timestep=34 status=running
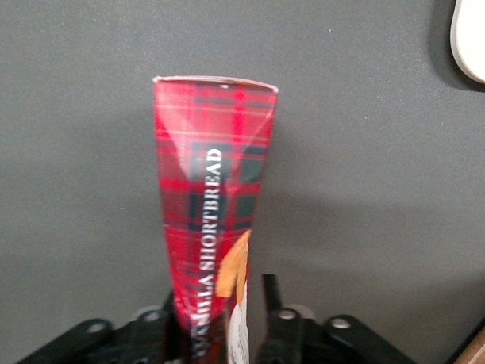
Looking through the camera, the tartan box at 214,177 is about 3.9 inches away.
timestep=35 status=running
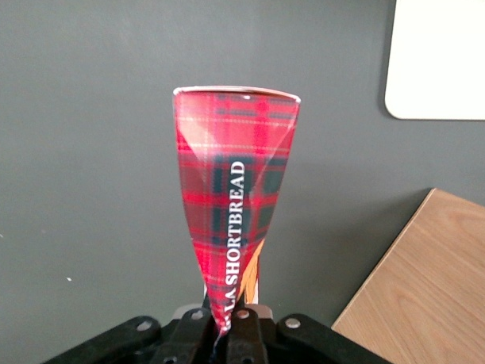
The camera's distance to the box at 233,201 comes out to 4.0 inches.
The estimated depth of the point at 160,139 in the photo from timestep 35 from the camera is 21.6 inches.
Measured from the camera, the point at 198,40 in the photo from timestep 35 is 20.0 inches away.
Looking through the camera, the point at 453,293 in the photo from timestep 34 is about 9.3 inches away.
